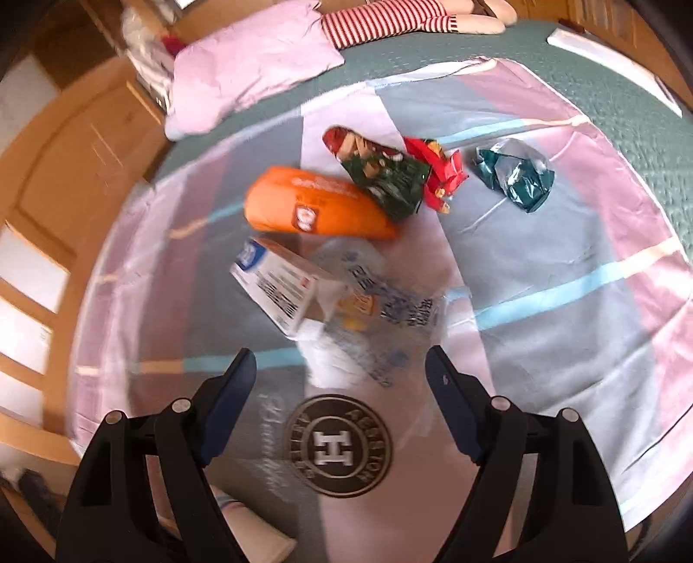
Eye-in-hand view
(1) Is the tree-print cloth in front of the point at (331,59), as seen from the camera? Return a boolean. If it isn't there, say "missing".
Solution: missing
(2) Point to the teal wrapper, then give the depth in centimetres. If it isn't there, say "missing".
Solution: (516,175), 17 centimeters
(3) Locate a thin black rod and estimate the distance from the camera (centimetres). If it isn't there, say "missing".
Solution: missing
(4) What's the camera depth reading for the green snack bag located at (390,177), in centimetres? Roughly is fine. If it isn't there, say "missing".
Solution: 20 centimeters.
